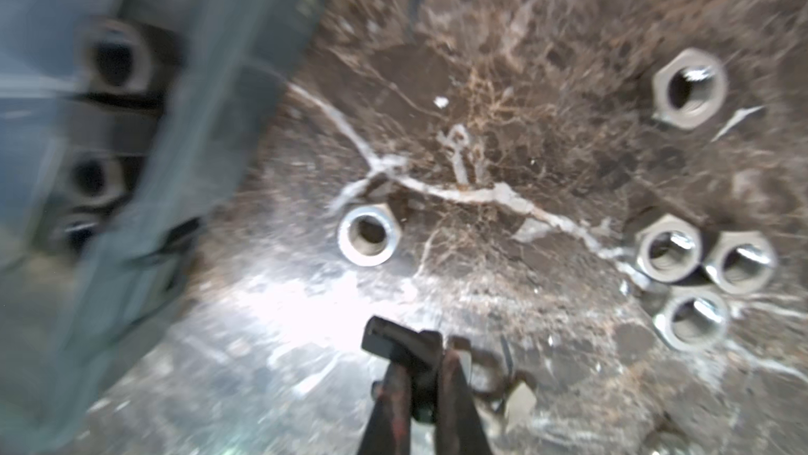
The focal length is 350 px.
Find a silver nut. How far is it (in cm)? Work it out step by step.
Location: (689, 83)
Opposite edges: (654, 75), (722, 102)
Size in pixels = √((722 − 654)² + (102 − 75)²) = 73 px
True size ≈ 2.3 cm
Depth = focal length × true size ÷ size in pixels = 350 × 2.3 ÷ 73 = 11.0 cm
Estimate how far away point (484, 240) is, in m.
0.134
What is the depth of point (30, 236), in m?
0.137
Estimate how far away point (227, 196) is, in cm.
12.7
